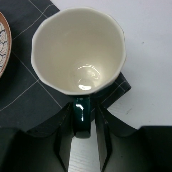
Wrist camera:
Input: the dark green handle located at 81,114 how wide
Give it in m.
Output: 0.016
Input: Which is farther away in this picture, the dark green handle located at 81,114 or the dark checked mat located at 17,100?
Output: dark checked mat
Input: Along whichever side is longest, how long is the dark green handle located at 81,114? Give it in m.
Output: 0.037
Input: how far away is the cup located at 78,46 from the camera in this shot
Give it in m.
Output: 0.149
